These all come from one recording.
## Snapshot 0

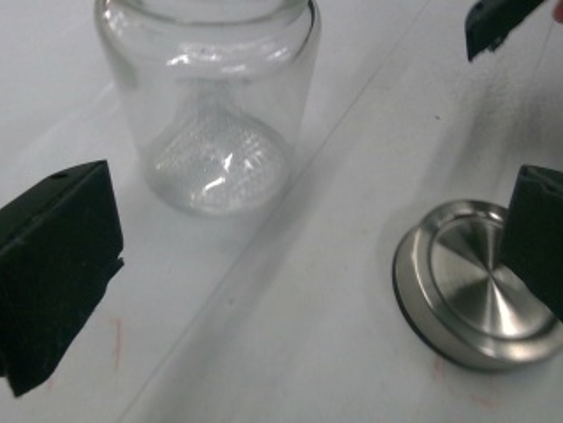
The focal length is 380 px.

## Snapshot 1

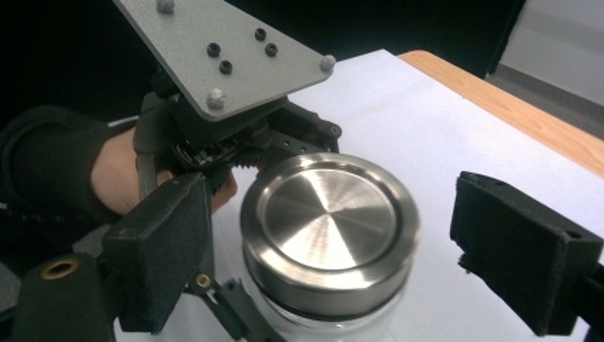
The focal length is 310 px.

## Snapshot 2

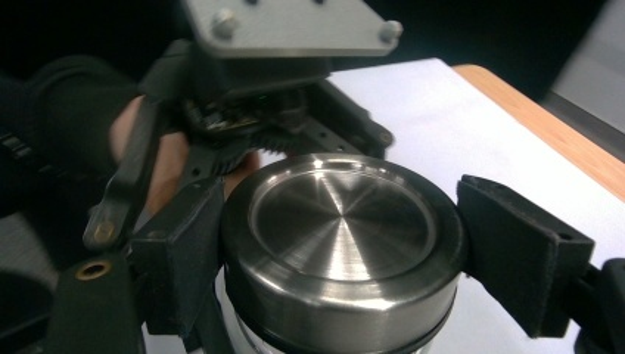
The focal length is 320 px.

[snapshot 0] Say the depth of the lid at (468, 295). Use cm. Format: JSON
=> {"answer_cm": 15.1}
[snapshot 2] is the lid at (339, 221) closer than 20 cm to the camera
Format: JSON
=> {"answer": true}
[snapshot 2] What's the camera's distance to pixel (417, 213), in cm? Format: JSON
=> {"answer_cm": 8.9}
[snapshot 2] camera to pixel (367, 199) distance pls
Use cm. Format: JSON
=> {"answer_cm": 9.2}
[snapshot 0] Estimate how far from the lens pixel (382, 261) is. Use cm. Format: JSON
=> {"answer_cm": 17.5}
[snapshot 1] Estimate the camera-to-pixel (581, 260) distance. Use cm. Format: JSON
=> {"answer_cm": 6.2}
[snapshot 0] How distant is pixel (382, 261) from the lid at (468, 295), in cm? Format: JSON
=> {"answer_cm": 3.9}
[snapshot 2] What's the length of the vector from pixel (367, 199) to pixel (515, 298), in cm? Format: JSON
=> {"answer_cm": 4.2}
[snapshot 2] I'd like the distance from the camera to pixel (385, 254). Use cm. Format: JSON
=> {"answer_cm": 7.8}
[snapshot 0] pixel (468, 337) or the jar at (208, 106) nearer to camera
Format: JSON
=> {"answer": "pixel (468, 337)"}
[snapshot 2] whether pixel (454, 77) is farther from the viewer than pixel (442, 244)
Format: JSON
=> {"answer": true}
